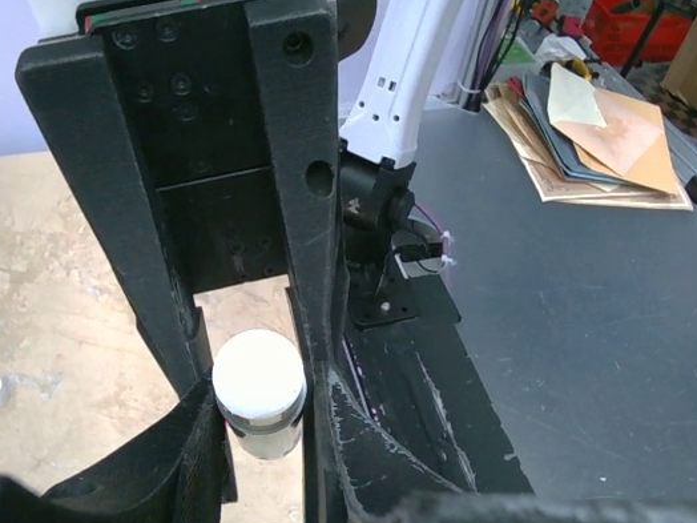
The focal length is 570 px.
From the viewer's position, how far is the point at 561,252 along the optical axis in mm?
687

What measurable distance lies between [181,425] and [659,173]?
0.819 m

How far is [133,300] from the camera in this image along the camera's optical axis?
0.148m

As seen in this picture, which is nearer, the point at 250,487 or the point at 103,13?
the point at 103,13

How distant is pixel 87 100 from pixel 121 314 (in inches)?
18.60

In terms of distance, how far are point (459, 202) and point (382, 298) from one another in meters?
0.194

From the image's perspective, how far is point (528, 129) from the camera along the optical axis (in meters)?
0.800

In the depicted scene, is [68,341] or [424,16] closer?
[424,16]

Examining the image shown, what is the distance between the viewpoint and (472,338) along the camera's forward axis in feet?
1.931

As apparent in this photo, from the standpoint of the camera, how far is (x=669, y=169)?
791mm

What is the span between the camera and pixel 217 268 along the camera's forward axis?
0.172 meters

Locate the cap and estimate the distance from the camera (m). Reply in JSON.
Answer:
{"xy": [260, 370], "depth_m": 0.109}

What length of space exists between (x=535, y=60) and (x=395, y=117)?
49.0cm

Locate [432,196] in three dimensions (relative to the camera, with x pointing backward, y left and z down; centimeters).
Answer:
(-73.0, -10.4, -8.1)

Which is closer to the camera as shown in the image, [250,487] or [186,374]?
[186,374]

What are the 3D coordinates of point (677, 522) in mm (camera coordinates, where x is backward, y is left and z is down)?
(-35, -19, 15)

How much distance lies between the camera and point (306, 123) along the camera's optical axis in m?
0.146

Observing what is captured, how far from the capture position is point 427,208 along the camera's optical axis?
71.3cm
